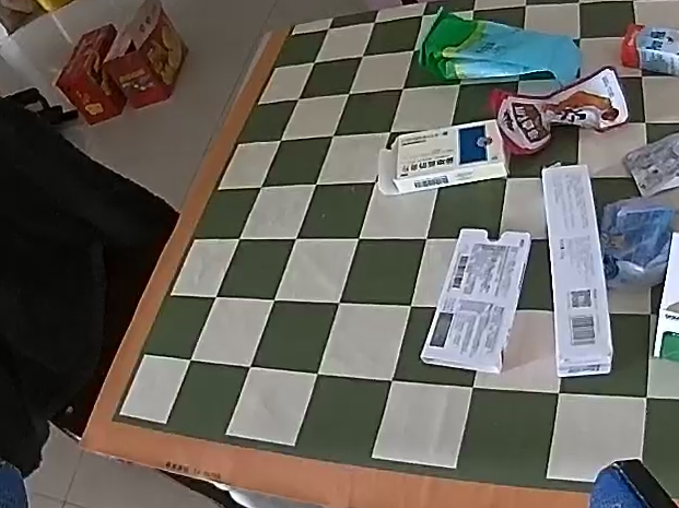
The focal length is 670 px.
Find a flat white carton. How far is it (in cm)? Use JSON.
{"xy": [478, 299], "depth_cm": 60.3}
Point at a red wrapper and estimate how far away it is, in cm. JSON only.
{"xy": [558, 113], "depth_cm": 68.9}
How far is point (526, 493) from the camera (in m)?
0.49
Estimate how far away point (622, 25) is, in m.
0.75
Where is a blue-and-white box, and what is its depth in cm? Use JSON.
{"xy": [443, 157], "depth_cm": 71.2}
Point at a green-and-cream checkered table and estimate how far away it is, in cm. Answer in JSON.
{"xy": [313, 403], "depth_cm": 60.9}
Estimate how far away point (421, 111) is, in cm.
78.5
